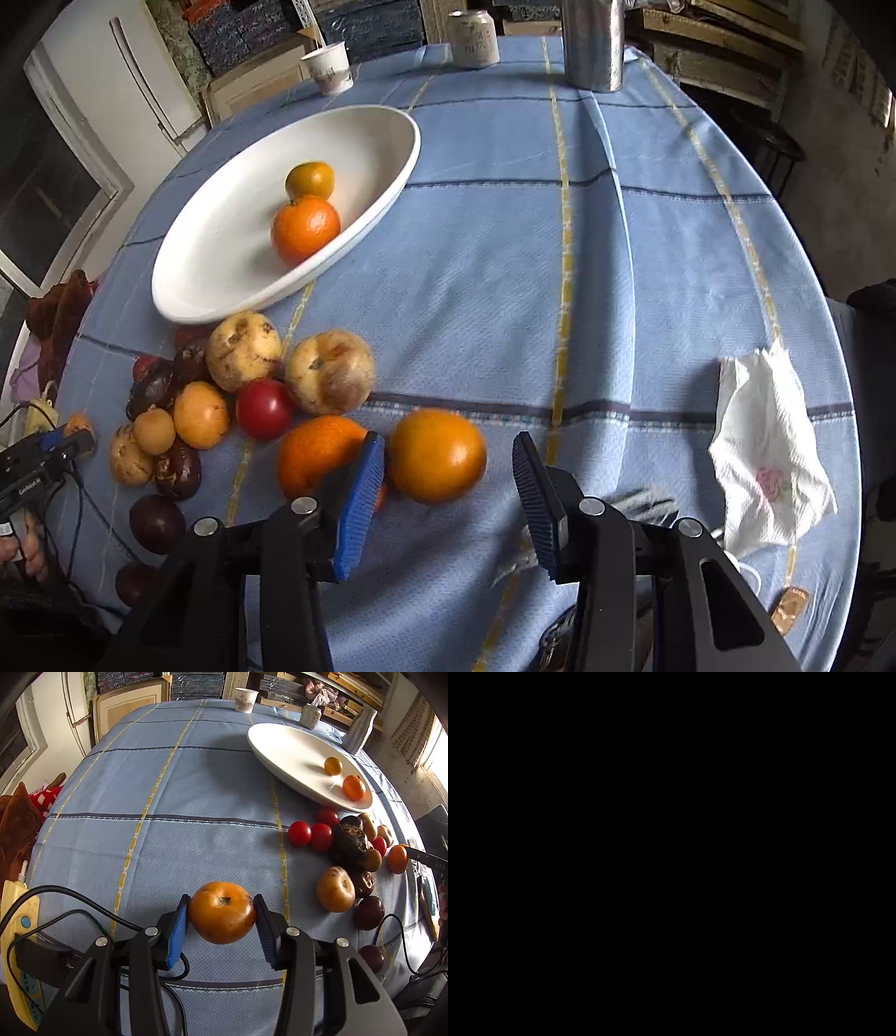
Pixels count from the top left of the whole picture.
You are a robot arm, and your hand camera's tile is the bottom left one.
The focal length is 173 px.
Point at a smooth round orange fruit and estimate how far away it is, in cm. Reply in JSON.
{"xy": [221, 912], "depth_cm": 9.9}
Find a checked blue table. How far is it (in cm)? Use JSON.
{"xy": [167, 812], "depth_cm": 18.6}
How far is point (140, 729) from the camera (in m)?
0.288
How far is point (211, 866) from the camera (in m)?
0.161
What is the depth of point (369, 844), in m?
0.162
